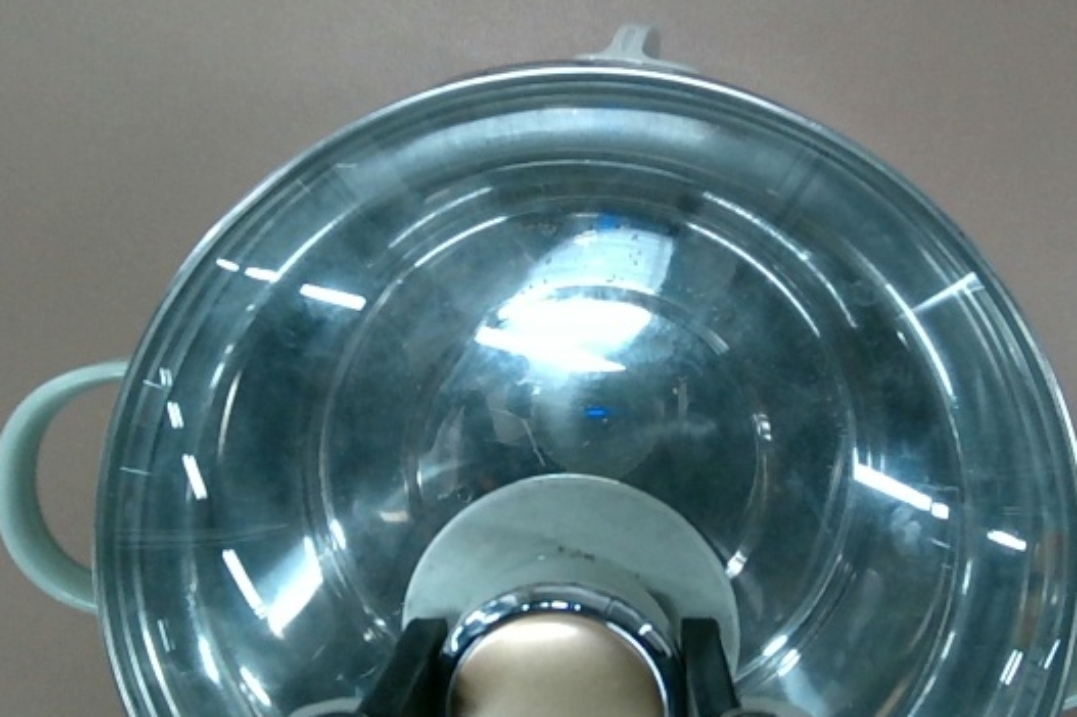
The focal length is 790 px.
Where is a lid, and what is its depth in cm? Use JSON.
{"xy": [626, 272], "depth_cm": 19.1}
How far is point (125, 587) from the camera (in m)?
0.190
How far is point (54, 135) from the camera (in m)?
0.311
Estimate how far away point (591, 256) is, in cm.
18.7
